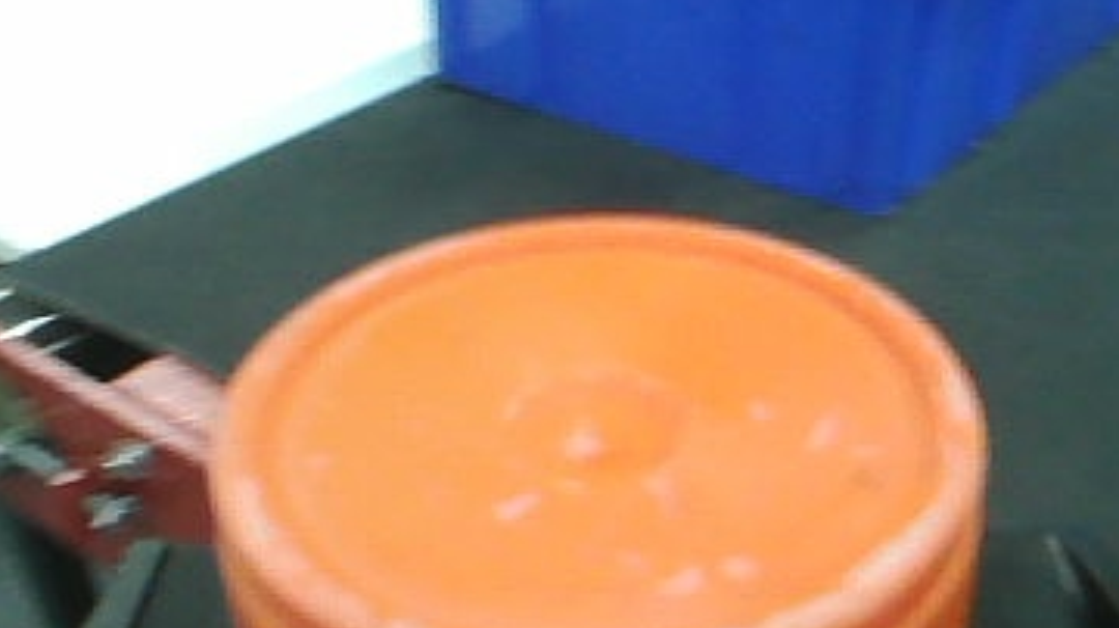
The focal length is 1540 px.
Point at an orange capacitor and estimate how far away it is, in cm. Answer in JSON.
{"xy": [598, 586], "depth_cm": 7.8}
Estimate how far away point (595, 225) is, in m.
0.106
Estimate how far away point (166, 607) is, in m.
0.105
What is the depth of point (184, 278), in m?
0.766
